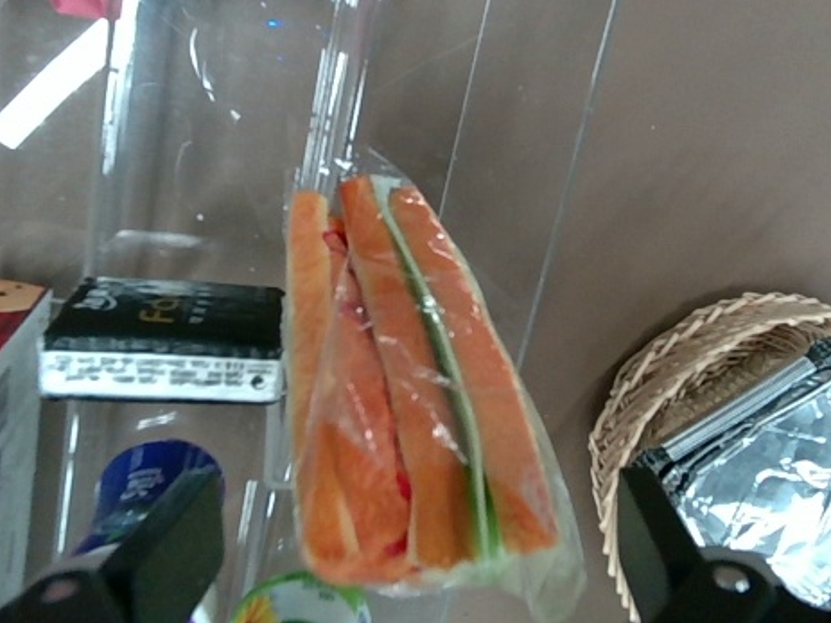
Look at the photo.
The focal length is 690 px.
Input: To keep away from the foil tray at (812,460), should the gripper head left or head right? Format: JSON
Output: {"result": "left"}
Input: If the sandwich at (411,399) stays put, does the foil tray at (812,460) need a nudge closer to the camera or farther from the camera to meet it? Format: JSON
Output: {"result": "closer"}
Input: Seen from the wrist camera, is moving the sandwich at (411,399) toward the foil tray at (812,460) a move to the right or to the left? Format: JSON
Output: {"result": "right"}
